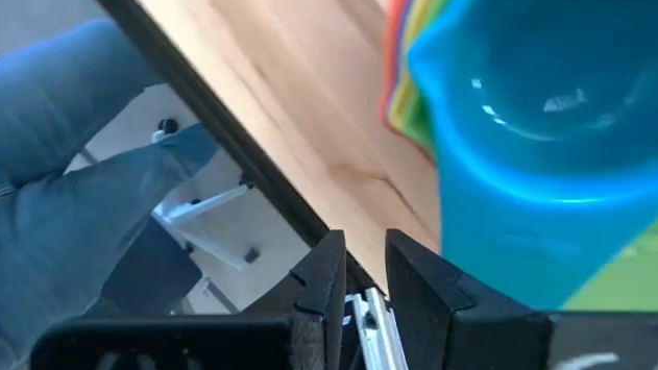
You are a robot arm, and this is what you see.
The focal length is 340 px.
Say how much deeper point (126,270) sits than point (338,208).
roughly 90.4 centimetres
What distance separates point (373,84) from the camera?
roughly 15.2 centimetres
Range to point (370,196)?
roughly 17.8 centimetres
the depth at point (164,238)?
roughly 119.6 centimetres
